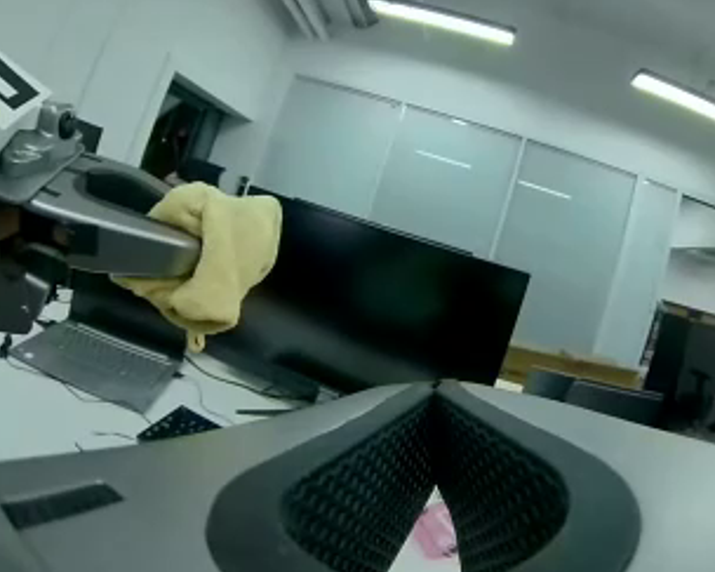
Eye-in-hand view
The surface at (x=269, y=81) appears at a camera distance of 3.3 meters.
The surface at (x=462, y=198) lies at roughly 3.0 meters from the camera.
The z-distance from the camera to the surface at (x=553, y=50) is 2.5 meters.
Of the surface at (x=321, y=62) and the surface at (x=565, y=363), the more distant from the viewpoint is the surface at (x=321, y=62).
